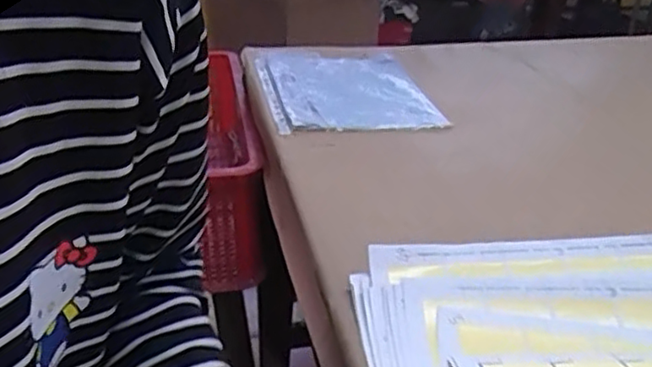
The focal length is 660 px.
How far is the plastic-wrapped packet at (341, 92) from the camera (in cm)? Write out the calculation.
Endpoints: (273, 122), (444, 115)
True size ≈ 25.3 cm
Size in the image = √((444 - 273)² + (122 - 115)²) = 171 px
Depth = focal length · true size / size in the image = 660 · 25.3 / 171 = 97.6 cm
